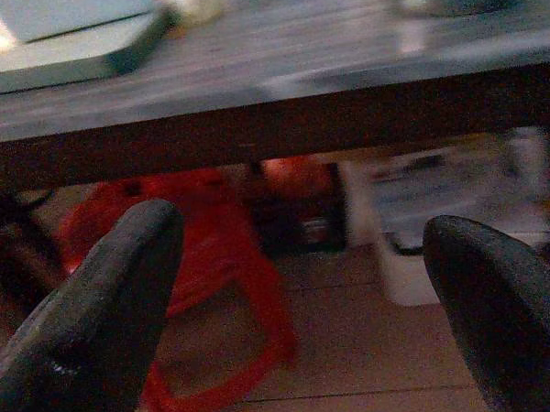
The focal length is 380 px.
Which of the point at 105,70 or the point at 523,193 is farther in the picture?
the point at 523,193

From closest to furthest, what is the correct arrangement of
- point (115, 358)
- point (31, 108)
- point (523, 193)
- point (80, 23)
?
1. point (115, 358)
2. point (31, 108)
3. point (80, 23)
4. point (523, 193)

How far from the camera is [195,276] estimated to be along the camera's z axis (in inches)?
22.81

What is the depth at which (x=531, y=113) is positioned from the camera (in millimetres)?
284

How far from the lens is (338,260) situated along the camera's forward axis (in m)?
1.100

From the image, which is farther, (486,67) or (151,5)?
(151,5)

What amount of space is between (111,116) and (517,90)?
31.7cm

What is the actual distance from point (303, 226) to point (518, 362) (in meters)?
1.011

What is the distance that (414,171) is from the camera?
0.910 m

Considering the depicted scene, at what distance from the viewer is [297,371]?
866mm

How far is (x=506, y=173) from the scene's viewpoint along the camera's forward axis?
85.5 centimetres

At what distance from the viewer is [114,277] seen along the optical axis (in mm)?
67

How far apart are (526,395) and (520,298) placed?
0.016 meters

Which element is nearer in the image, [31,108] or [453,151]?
[31,108]

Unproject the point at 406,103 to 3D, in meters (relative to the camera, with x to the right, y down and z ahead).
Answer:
(0.101, -0.079, 0.282)

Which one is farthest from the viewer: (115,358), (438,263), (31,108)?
(31,108)

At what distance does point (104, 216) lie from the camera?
67.0 cm

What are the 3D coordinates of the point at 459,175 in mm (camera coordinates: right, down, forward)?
(442, -73, 875)

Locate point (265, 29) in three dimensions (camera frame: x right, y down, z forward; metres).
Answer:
(-0.011, -0.199, 0.414)

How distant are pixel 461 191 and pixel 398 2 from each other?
0.565 meters

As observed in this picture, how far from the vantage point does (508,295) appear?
2.67 inches

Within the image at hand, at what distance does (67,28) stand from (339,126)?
1.225ft
